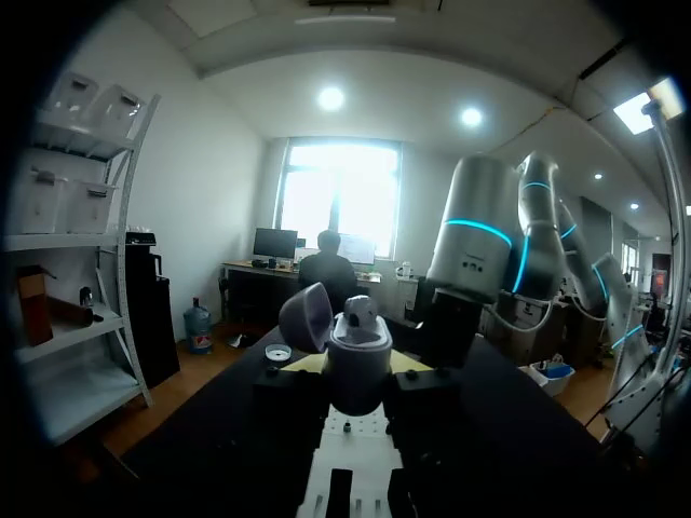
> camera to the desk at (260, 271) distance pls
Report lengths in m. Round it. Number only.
2.1
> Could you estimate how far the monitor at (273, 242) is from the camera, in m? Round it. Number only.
2.6
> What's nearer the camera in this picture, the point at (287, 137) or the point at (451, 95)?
point at (451, 95)
